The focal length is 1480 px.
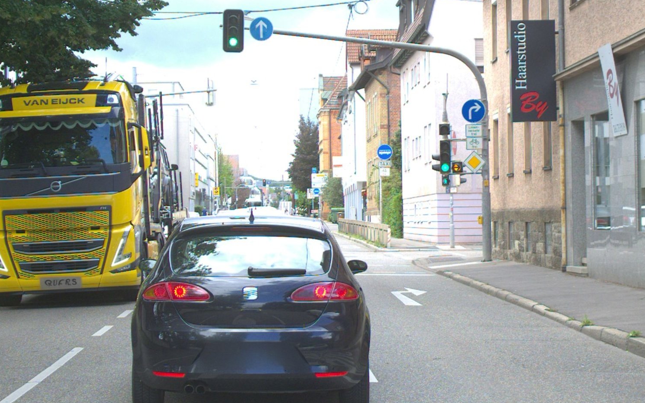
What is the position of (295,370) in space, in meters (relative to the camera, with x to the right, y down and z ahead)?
(-0.19, 1.14, 9.97)

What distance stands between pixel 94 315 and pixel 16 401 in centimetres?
1011

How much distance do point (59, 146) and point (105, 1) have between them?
8.98ft

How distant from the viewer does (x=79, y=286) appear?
23800mm

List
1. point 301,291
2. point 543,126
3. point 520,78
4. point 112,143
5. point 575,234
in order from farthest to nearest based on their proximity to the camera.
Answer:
point 520,78 → point 543,126 → point 575,234 → point 112,143 → point 301,291

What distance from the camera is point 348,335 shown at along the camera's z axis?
10.1m

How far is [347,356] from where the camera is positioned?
10.1m

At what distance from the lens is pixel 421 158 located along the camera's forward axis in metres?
62.6

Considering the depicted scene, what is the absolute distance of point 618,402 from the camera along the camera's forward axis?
12139 millimetres

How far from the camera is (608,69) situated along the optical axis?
86.3 ft

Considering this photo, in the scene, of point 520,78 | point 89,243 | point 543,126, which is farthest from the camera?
point 520,78

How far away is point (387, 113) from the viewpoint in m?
80.1

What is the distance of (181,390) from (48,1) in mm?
17320

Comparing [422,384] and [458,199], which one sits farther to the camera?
[458,199]

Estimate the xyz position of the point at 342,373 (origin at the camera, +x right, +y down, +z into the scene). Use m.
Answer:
(0.13, 1.16, 10.07)

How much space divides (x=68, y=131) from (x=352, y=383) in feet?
48.7

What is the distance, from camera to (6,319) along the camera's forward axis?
853 inches

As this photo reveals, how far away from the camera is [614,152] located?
2704 cm

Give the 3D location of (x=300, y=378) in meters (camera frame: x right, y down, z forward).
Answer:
(-0.15, 1.18, 9.91)

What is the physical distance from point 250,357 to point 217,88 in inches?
1726

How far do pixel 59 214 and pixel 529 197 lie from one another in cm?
1436

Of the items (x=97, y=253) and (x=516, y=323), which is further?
(x=97, y=253)

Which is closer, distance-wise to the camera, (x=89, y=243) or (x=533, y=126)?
(x=89, y=243)
